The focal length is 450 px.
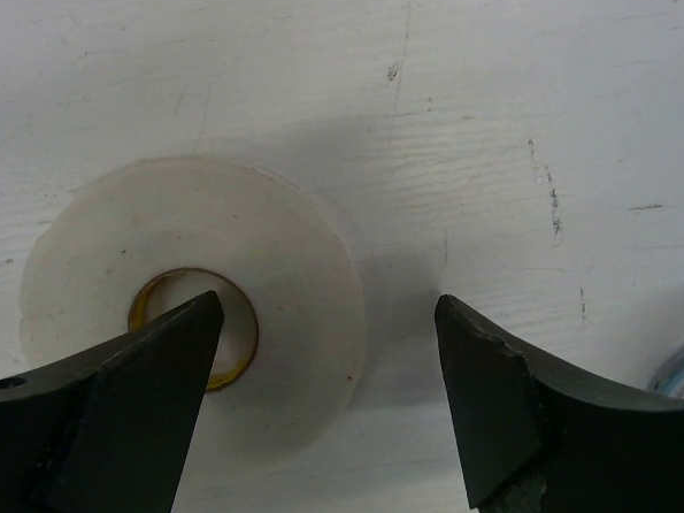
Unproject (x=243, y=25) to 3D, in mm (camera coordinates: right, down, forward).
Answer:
(-30, -70, 137)

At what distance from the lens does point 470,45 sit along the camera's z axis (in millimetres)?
140

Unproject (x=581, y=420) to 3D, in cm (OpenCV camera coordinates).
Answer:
(3.3, 2.2, 6.0)

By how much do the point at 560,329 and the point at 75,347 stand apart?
0.165 meters

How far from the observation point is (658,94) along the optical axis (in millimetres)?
144

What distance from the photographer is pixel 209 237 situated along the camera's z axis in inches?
5.73

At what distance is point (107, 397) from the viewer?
80 mm

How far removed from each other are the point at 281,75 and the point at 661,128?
12.5cm

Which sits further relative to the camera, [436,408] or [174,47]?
[436,408]

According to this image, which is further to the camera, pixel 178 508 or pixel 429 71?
pixel 178 508

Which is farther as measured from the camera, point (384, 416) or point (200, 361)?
point (384, 416)

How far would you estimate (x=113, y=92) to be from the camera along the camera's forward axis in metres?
0.139

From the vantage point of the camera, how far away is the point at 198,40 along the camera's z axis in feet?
0.450

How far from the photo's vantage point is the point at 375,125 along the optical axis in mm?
143

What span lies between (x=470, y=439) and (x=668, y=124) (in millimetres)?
121

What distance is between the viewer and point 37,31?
136 mm

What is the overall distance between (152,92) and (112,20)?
24mm

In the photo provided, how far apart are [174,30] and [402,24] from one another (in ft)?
0.230

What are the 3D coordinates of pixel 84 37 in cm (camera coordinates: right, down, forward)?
(-7.8, -6.7, 13.6)

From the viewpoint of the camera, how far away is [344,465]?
0.526ft

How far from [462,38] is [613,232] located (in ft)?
0.267
